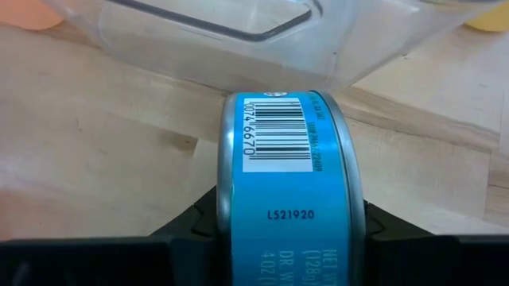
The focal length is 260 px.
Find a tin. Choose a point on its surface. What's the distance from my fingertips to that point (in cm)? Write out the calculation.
Where the fingertips would meet: at (277, 185), depth ≈ 10.9 cm
Tin: at (290, 175), depth ≈ 6.0 cm
Ahead = object depth - fingertip depth = 6.0 - 10.9 = -4.9 cm
Right of the fingertips ≈ -0.2 cm
Down from the fingertips ≈ -1.1 cm
Distance = √(ahead² + right² + down²) = √((-4.9)² + (-0.2)² + (-1.1)²) = 5.0 cm
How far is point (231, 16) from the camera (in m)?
0.160
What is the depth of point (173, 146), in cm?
14.3
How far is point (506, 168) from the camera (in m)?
0.156
